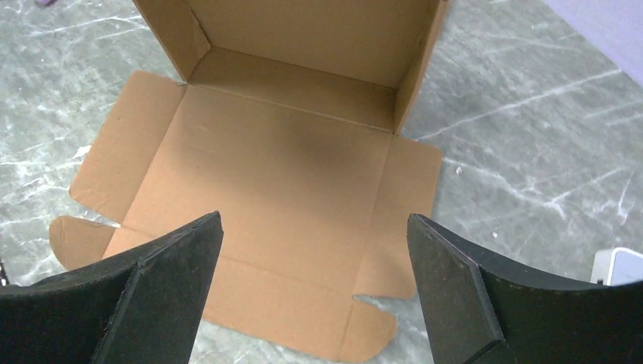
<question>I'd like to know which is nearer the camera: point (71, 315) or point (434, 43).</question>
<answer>point (71, 315)</answer>
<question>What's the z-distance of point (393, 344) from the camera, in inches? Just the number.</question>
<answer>12.1</answer>
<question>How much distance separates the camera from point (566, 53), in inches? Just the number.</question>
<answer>16.1</answer>
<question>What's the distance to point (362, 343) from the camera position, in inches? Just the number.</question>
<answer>12.1</answer>
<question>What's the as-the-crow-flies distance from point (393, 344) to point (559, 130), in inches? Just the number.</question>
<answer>11.9</answer>
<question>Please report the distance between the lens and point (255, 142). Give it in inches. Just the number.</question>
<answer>14.6</answer>
